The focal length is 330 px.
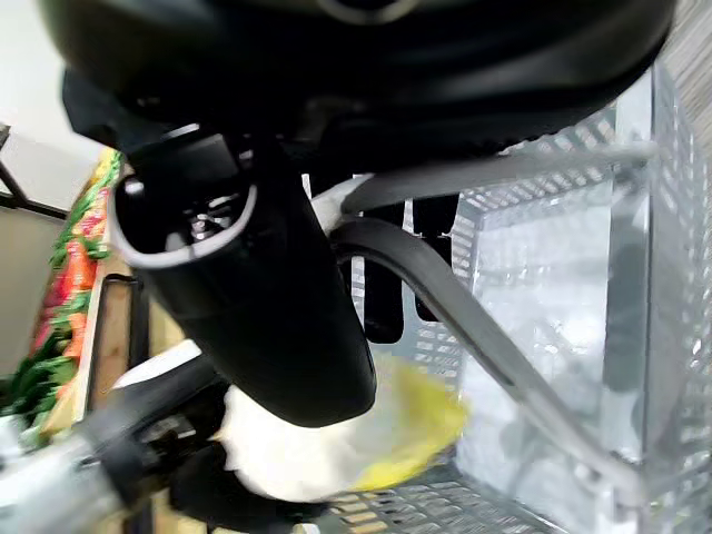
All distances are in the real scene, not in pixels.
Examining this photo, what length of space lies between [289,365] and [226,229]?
1.23 inches

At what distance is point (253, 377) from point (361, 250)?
46 millimetres

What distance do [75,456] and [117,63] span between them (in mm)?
177

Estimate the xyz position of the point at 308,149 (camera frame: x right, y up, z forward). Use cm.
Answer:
(-0.9, 2.5, 6.5)

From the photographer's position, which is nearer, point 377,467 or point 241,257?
point 241,257

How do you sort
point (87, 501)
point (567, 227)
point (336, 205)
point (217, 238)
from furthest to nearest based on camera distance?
point (567, 227) → point (87, 501) → point (336, 205) → point (217, 238)

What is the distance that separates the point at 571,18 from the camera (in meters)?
0.045

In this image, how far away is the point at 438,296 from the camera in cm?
9.8

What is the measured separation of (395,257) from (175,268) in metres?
0.060

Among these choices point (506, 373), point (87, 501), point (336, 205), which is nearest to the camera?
point (336, 205)

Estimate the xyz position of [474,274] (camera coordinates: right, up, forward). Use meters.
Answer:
(0.164, 0.003, 0.457)

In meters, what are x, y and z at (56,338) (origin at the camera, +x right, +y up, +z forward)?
(-0.710, -0.149, 0.793)

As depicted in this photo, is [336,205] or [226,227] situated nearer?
[226,227]

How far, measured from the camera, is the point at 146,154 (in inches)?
1.98

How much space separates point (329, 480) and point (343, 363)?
0.087m

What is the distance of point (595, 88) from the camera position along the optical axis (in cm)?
5.8

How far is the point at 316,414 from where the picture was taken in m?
0.083

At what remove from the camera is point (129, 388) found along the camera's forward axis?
16.3 cm

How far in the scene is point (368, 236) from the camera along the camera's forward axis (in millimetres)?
98

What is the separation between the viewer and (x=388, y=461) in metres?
0.145

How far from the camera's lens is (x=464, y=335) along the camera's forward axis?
0.113m

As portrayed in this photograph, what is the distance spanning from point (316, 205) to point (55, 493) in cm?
16.9

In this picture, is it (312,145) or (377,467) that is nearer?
(312,145)
